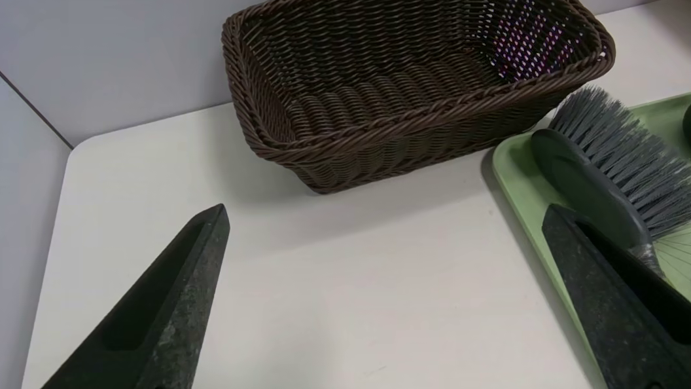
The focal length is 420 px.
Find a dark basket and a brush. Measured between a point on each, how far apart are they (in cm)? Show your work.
Dark basket: at (406, 81), depth ≈ 46.0 cm
Brush: at (623, 166), depth ≈ 32.3 cm
Gap across the image ≈ 18.7 cm
Depth gap = 46.0 - 32.3 = 13.7 cm
Distance = √(gap across the image² + depth gap²) = √(18.7² + 13.7²) = 23.2 cm
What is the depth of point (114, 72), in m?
0.432
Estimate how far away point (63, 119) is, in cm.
46.0
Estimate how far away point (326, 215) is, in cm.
39.0
